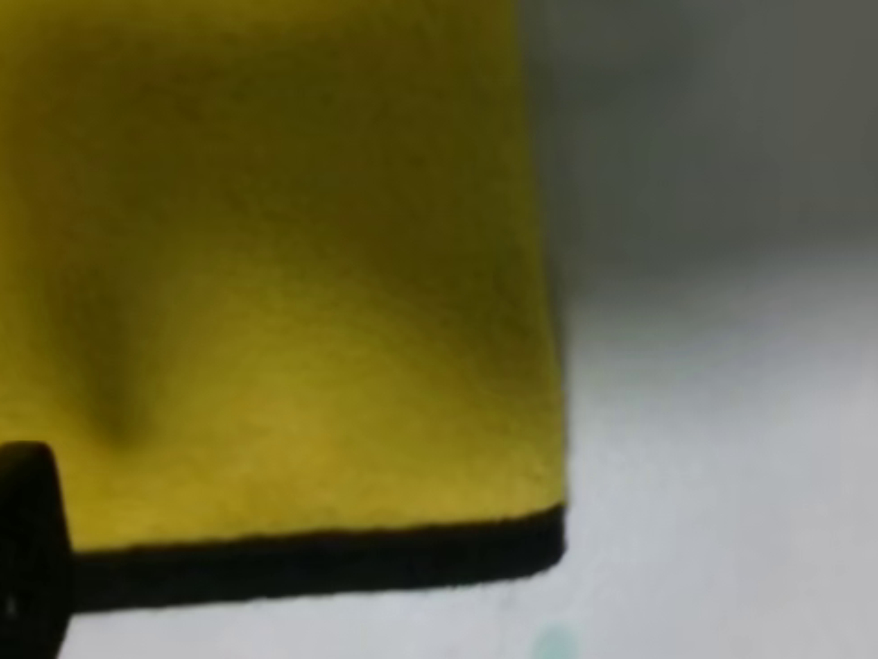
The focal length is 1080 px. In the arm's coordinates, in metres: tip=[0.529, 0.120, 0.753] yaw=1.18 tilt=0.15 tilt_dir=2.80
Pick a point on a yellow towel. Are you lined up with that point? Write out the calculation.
Yellow towel: pixel (208, 221)
Where the gripper would land: (489, 436)
Error right in the image ≈ -0.035 m
Error up in the image ≈ 0.029 m
Image right, in the arm's axes = (cos(yaw), sin(yaw)) = (cos(1.18), sin(1.18)) = (0.381, 0.925)
Image up, in the arm's axes = (-sin(yaw), cos(yaw)) = (-0.925, 0.381)
Move = error right × image right + error up × image up = -0.035 × (0.381, 0.925) + 0.029 × (-0.925, 0.381) = (-0.040, -0.021) m
Target = tip + move = (0.529, 0.120) + (-0.040, -0.021) = (0.489, 0.099) m
Distance to move = √((-0.040)² + (-0.021)²) = 0.045 m
Lined up (within 0.02 m)? 0.045 ≥ 0.02, so no
